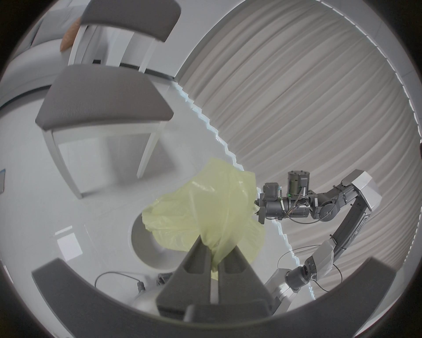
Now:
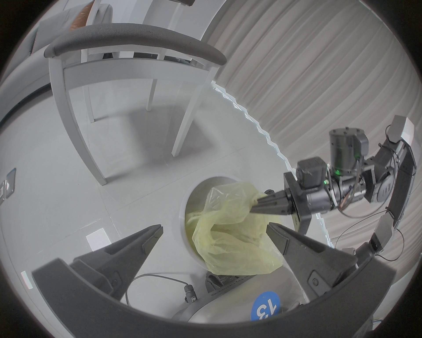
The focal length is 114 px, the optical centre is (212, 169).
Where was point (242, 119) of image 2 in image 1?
[212, 140]
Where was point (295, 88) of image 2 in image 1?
[263, 115]
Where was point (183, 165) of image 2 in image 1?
[145, 186]
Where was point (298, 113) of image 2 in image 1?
[263, 139]
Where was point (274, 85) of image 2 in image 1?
[245, 112]
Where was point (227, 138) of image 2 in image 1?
[191, 161]
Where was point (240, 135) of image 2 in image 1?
[205, 157]
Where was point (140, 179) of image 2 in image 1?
[109, 196]
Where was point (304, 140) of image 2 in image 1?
[267, 163]
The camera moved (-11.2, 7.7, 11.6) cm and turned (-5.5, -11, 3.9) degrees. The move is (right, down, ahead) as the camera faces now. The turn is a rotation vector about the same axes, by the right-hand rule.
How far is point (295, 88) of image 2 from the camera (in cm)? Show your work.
Match in image 1: (263, 115)
Lens distortion: too large to triangulate
Depth: about 85.0 cm
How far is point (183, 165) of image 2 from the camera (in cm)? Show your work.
Match in image 1: (145, 186)
Lens distortion: too large to triangulate
Depth: about 53.5 cm
